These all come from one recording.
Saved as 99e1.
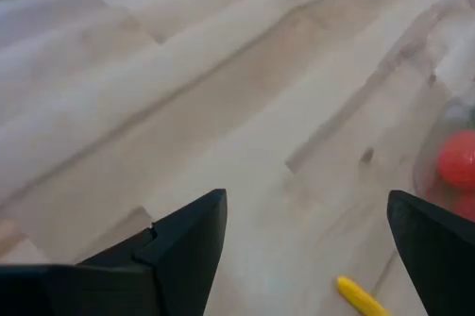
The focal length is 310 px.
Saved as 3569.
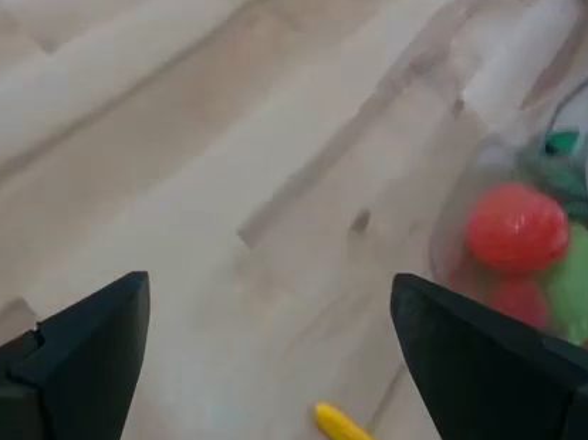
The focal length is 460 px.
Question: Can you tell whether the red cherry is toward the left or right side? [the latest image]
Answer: Right

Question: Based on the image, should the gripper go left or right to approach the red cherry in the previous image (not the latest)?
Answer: Right

